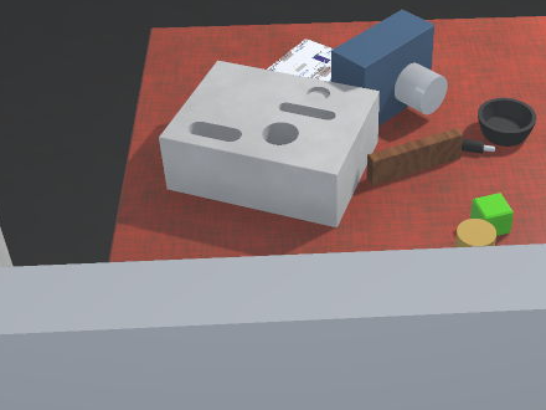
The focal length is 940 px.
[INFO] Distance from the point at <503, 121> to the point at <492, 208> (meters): 0.15
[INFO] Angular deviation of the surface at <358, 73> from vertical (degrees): 0
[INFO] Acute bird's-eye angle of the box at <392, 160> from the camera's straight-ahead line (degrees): 71
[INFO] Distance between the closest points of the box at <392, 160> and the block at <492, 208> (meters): 0.08
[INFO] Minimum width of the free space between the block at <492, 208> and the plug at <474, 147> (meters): 0.08
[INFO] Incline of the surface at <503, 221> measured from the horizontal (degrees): 89
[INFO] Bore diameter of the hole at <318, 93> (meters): 0.02
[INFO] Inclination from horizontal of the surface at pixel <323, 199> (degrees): 90
